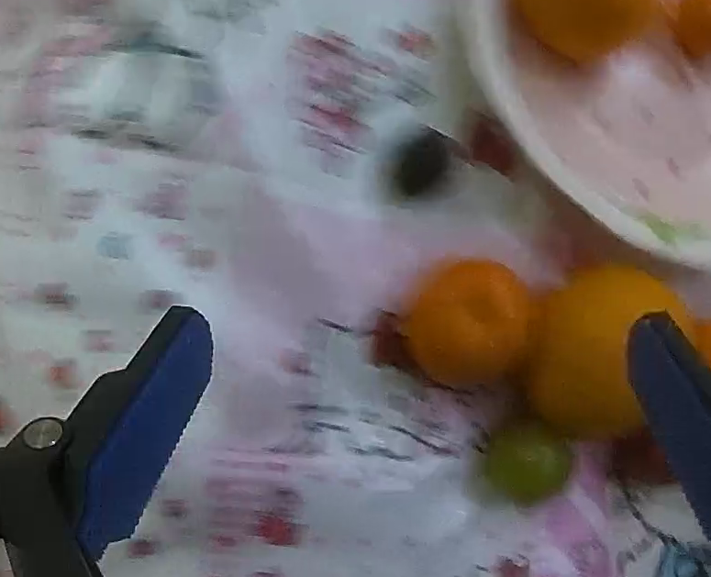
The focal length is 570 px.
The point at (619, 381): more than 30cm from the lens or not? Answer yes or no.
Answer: No
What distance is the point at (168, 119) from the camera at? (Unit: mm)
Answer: From the viewpoint of this photo, the point at (168, 119) is 176mm away.
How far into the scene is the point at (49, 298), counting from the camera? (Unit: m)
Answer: The point at (49, 298) lies at roughly 0.168m from the camera.
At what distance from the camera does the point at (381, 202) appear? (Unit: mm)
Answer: The point at (381, 202) has a depth from the camera of 200mm.
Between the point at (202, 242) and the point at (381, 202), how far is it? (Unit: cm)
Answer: The distance of the point at (381, 202) from the point at (202, 242) is about 6.5cm.
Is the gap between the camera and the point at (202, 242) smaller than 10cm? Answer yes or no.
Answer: No
